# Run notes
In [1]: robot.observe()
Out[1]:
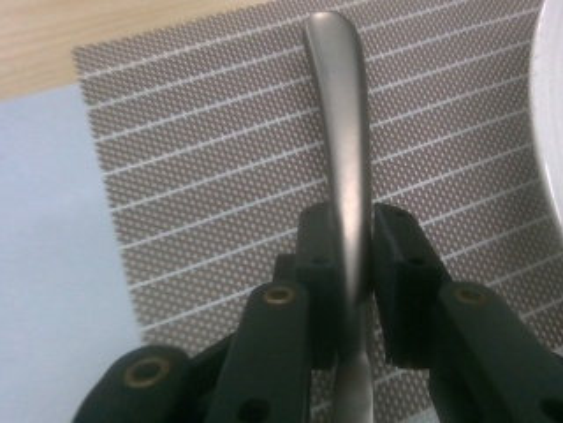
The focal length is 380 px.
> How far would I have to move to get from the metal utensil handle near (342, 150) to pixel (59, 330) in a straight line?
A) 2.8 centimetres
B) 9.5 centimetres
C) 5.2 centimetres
B)
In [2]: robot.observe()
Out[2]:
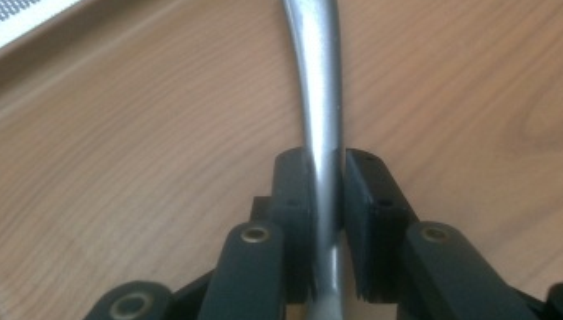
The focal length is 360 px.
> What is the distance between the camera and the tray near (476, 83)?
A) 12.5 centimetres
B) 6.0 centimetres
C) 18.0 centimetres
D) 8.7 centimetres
A)
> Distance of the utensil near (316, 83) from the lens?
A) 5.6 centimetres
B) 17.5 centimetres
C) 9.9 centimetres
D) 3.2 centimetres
C)
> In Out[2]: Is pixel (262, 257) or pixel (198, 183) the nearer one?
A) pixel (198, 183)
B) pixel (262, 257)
B)
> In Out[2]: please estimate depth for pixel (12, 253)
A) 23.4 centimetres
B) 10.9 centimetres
B)
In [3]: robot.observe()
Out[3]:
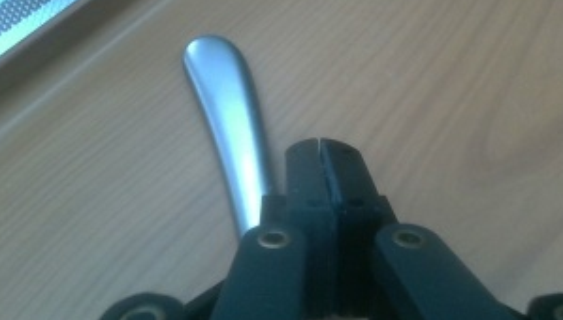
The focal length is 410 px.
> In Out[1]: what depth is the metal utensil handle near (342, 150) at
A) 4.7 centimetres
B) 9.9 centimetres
B)
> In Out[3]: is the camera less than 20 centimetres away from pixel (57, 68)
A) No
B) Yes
B)
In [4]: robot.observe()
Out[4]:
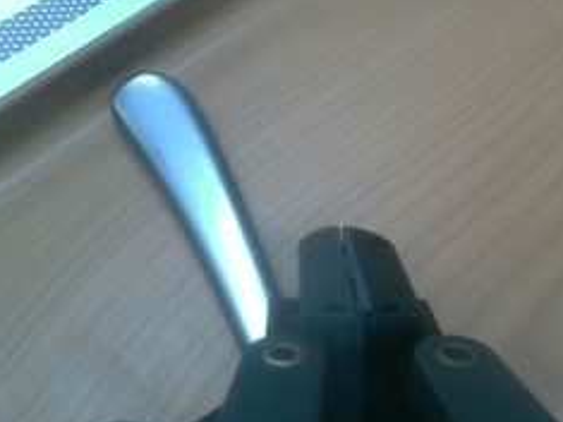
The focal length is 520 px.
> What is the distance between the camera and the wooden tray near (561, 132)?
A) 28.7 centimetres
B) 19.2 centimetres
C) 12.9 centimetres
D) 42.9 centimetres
C)
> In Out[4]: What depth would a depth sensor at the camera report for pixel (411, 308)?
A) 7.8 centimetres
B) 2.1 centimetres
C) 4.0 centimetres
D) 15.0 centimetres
A)
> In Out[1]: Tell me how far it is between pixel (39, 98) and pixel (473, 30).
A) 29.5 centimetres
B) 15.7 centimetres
B)
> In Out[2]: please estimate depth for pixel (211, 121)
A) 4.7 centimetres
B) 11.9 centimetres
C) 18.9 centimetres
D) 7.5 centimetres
B)
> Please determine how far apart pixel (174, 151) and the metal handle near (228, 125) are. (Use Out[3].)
1.7 centimetres.
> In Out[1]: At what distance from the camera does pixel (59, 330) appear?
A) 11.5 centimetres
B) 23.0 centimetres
A)
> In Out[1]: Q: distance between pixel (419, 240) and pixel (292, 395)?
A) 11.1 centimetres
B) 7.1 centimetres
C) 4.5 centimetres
C)
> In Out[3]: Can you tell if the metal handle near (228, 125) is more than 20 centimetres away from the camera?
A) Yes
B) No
B)
